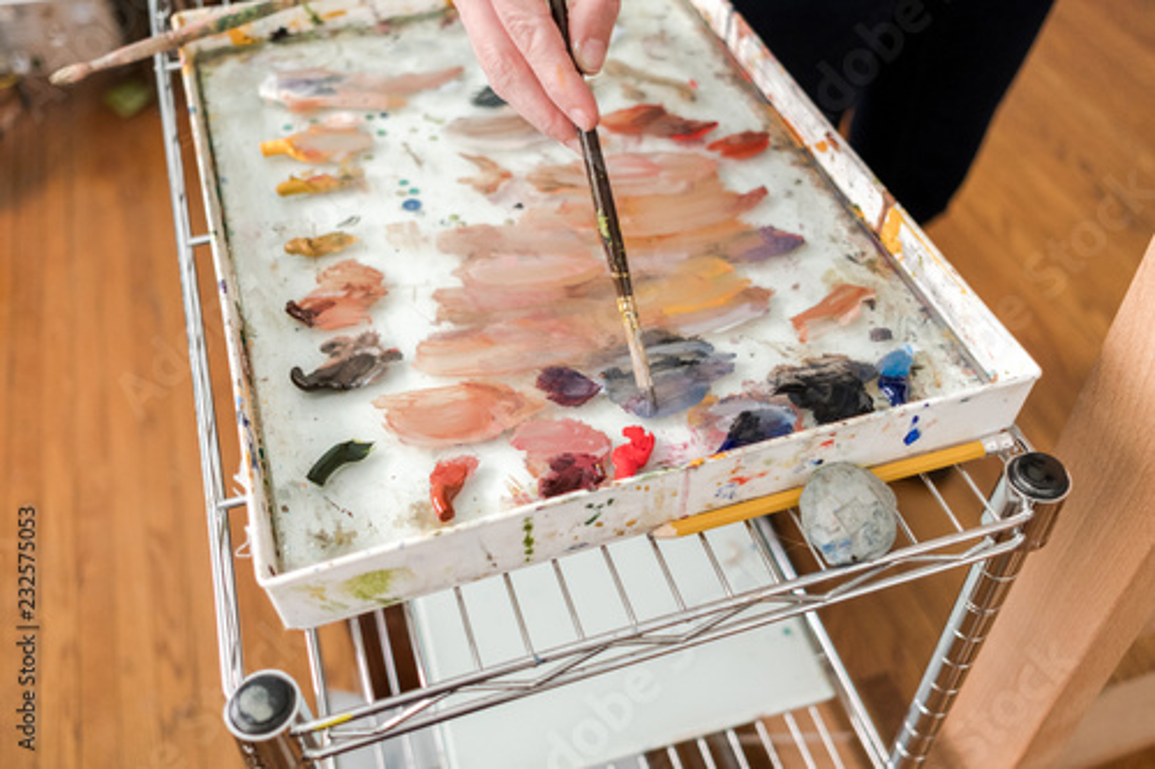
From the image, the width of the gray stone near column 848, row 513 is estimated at 45 millimeters.
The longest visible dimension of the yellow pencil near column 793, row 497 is 165 millimeters.
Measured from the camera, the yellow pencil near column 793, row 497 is 726 millimeters away.
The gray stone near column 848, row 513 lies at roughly 694 millimeters from the camera.
